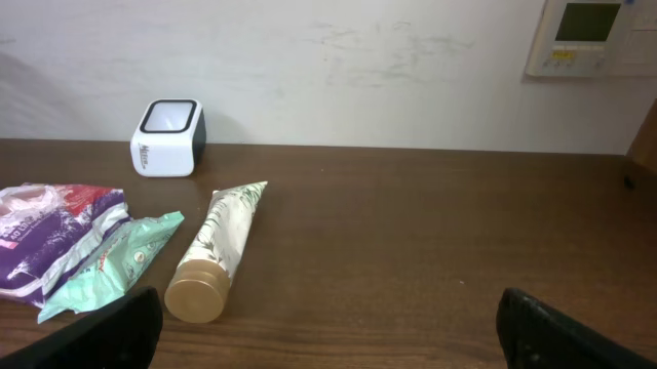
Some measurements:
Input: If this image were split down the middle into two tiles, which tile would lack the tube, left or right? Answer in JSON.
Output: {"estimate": "right"}
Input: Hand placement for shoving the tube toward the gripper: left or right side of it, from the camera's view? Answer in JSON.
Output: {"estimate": "left"}
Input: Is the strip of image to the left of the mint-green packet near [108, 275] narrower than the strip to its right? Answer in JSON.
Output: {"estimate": "yes"}
